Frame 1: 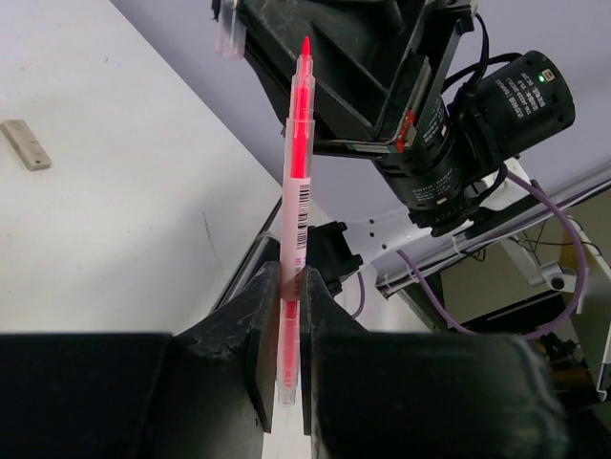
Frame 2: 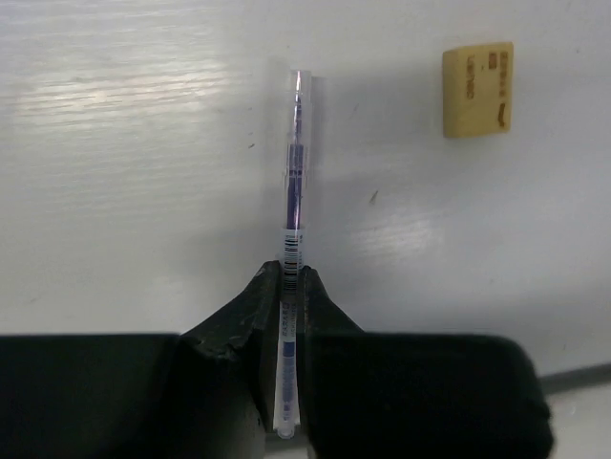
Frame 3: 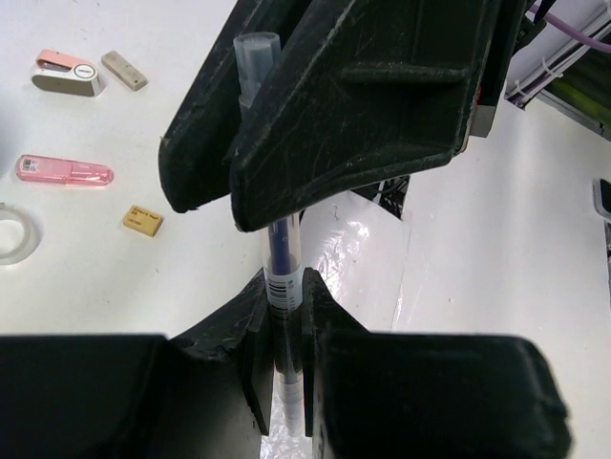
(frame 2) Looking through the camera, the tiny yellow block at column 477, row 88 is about 13.5 cm away.
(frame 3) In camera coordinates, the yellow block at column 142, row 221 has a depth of 38.9 cm.
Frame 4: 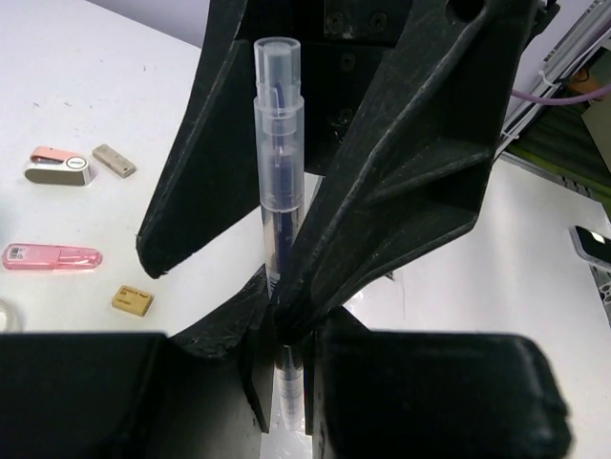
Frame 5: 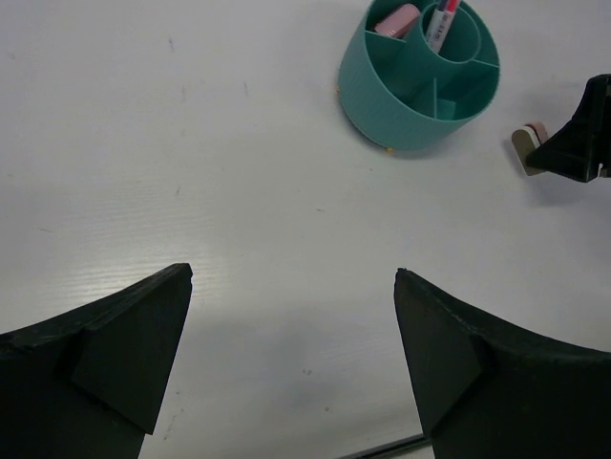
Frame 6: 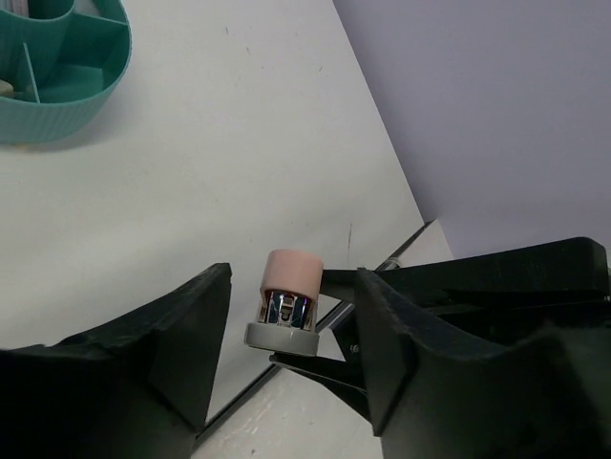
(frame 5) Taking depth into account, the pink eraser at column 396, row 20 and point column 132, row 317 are 38.9 cm apart.
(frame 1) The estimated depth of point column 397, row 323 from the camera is 79.9 cm.
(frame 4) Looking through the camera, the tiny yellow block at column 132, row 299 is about 37.9 cm away.
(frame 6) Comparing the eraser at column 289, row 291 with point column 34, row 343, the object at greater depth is point column 34, row 343.
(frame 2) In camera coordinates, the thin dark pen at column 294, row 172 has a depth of 14.0 cm.
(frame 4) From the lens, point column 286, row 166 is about 8.7 cm away.
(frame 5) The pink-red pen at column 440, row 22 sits 33.6 cm from the camera.
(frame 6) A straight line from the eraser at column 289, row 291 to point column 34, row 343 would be 26.3 cm long.
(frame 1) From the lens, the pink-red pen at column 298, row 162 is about 12.5 cm away.
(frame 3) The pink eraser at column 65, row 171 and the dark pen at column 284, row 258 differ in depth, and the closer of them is the dark pen.
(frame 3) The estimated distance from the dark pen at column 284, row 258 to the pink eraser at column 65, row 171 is 38.1 cm.
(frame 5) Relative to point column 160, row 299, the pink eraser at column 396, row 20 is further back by 25.5 cm.
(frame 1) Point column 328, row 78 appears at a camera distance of 15.8 cm.
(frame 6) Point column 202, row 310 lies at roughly 11.2 cm from the camera.
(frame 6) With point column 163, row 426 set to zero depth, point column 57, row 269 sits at 22.3 cm.
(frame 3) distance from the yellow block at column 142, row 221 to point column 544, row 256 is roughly 57.8 cm
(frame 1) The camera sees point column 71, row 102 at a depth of 44.9 cm.
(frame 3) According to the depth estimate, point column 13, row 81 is 41.1 cm from the camera.
